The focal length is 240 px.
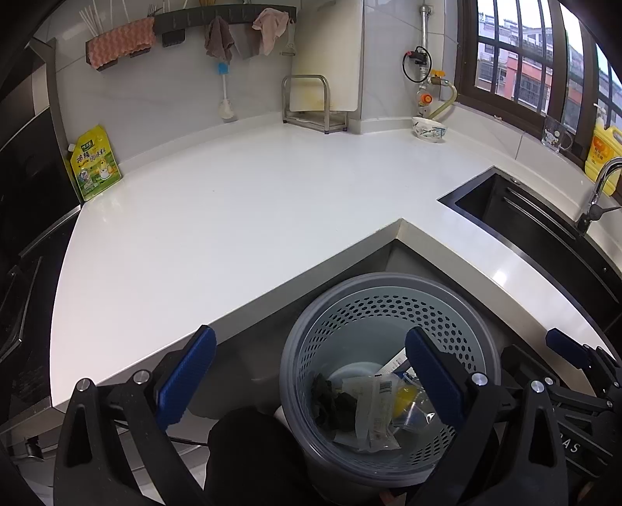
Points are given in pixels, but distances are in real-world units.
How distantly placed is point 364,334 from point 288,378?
193 millimetres

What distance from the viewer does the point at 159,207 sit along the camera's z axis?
326mm

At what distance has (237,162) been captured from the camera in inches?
17.24

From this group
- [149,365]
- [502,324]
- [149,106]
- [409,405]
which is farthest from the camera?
[149,106]

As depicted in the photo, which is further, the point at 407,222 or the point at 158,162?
the point at 158,162

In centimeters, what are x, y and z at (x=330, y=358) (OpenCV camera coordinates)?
(3.1, 15.8, 36.8)

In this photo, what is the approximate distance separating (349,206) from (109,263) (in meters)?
0.34

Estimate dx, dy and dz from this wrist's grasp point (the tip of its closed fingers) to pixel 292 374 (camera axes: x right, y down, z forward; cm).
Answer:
(-1.9, 8.1, 9.5)

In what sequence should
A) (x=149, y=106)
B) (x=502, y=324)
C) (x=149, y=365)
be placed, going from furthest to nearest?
(x=149, y=106)
(x=502, y=324)
(x=149, y=365)

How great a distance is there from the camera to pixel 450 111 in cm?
58.6

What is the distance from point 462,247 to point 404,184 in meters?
0.16

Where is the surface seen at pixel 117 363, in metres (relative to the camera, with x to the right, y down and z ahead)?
(-0.173, 0.091, 0.146)

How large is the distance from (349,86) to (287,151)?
0.23m

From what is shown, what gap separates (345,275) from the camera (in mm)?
300

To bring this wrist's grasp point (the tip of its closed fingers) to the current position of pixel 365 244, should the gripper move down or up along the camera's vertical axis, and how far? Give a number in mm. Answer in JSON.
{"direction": "up", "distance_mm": 55}

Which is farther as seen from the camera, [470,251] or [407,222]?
[407,222]

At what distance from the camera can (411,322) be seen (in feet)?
1.15

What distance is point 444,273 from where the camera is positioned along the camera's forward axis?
29.2 cm

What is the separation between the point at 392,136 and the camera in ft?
1.96

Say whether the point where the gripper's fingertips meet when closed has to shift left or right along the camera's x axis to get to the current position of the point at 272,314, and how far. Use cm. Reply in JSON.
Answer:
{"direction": "left", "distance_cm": 4.3}

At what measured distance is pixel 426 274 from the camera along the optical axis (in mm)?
321

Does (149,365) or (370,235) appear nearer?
(149,365)

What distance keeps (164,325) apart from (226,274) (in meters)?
0.08

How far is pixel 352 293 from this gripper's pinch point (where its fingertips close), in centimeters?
18.5

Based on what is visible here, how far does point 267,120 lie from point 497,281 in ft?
2.44

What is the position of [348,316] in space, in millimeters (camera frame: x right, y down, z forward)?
(55, 81, 340)

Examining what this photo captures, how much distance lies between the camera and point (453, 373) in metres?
0.07
